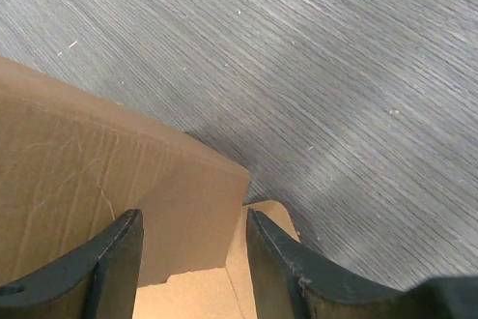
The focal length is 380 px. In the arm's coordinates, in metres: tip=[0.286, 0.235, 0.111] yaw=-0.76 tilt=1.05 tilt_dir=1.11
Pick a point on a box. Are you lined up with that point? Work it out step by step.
Box: at (15, 162)
Going straight down, the gripper lands at: (266, 212)
Offset right in the picture: about -0.021 m
Offset up in the picture: about 0.016 m
Picture right, in the arm's axes = (cos(yaw), sin(yaw)) = (cos(-0.76), sin(-0.76)) = (0.725, -0.689)
Picture up, in the arm's axes = (-sin(yaw), cos(yaw)) = (0.689, 0.725)
Move = offset right * picture right + offset up * picture up = -0.021 * (0.725, -0.689) + 0.016 * (0.689, 0.725) = (-0.004, 0.026) m
Goal = tip + move = (0.286, 0.235) + (-0.004, 0.026) = (0.282, 0.261) m
Length of the move = sqrt((-0.004)^2 + 0.026^2) = 0.026 m
Lined up (within 0.02 m)? 0.026 >= 0.02, so no
